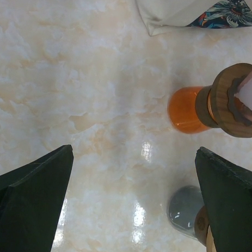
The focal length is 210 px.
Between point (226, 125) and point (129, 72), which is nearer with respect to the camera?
point (226, 125)

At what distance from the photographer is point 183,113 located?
359 millimetres

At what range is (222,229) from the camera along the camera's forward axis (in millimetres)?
102

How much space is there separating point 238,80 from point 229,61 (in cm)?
20.4

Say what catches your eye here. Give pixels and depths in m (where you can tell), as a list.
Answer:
- wooden collar (229, 100): 0.265 m
- orange glass carafe (188, 109)

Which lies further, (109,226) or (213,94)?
(109,226)

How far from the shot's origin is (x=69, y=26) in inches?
13.88

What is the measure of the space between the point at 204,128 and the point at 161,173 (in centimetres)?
11.3

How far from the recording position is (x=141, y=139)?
1.253 feet

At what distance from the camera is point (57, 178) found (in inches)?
4.84

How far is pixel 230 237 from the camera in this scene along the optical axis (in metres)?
0.093

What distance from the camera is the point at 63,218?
341 mm

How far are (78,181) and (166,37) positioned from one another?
1.013 ft

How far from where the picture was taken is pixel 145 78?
1.273ft

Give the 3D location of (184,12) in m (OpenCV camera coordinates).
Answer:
(0.090, -0.175, 0.322)

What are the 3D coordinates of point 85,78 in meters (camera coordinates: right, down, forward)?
(-0.068, -0.080, 0.357)

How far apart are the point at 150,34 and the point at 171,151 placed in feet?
0.726
